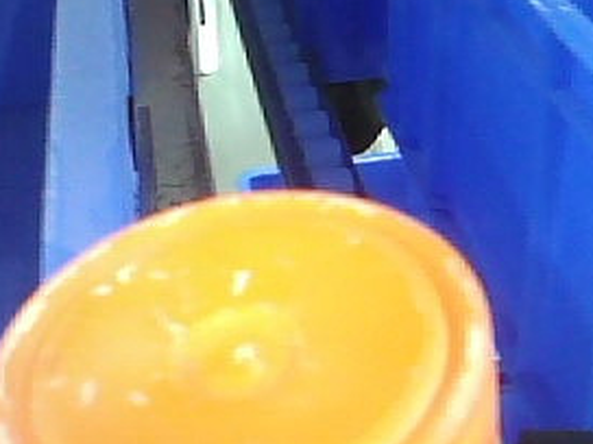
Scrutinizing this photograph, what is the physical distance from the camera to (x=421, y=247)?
100 mm

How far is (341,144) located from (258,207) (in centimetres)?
48.1

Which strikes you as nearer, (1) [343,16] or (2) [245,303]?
(2) [245,303]

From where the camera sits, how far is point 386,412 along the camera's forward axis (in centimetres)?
8.6

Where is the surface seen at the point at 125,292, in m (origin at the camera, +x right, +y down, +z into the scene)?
(-0.016, 0.007, 0.100)

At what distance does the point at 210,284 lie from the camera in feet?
0.326

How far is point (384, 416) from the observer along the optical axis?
0.282 ft

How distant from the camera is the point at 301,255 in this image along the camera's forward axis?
3.99 inches

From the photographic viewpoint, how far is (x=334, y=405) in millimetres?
87

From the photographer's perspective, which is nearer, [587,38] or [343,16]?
[587,38]

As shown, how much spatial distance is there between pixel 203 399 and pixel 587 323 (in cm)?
28.9

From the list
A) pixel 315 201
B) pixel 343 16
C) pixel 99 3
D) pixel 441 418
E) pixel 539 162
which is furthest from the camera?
pixel 343 16

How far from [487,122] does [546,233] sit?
6.9 centimetres

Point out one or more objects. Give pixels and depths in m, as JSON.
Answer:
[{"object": "orange cylinder", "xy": [253, 399], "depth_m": 0.089}]

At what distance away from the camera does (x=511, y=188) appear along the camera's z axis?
0.424 m

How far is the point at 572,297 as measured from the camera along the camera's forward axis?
1.210 ft

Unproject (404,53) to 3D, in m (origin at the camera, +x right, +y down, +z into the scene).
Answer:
(0.057, -0.090, 0.572)
